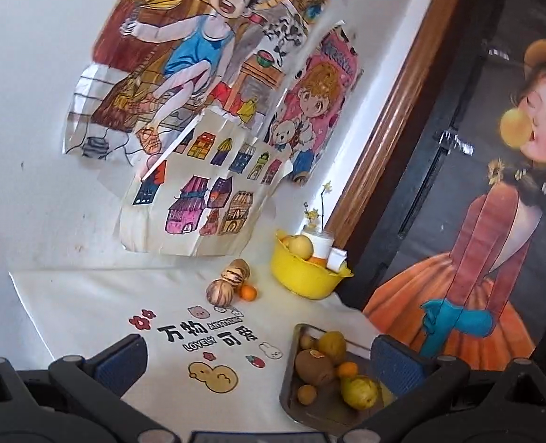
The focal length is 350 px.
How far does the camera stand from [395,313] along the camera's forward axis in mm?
1080

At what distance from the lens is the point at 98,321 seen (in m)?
0.395

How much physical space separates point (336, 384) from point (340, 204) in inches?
20.88

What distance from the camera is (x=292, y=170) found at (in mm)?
770

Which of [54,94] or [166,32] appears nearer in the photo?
[54,94]

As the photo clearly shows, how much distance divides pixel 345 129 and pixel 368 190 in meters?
0.180

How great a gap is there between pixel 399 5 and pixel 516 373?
1.070 meters

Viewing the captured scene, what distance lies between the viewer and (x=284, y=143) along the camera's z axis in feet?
2.474

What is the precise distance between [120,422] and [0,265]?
0.449 metres

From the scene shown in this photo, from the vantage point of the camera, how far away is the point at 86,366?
89 mm

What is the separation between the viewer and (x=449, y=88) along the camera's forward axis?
101.3cm

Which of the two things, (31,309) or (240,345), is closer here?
(31,309)

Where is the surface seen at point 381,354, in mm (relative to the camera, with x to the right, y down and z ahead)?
(42, 50, 123)

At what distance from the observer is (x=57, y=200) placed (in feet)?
1.326

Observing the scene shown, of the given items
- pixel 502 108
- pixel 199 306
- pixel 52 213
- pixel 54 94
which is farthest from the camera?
pixel 502 108

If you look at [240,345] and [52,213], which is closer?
[52,213]

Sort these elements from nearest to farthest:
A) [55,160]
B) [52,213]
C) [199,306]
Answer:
[55,160] < [52,213] < [199,306]

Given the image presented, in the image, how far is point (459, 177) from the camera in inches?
39.37

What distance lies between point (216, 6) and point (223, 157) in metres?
0.268

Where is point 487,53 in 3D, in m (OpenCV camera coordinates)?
(0.743, -0.600, 0.945)

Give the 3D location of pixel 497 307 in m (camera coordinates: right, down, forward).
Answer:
(0.723, 0.256, 0.930)

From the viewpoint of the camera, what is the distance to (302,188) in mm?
910

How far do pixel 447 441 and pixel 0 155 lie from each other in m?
0.453
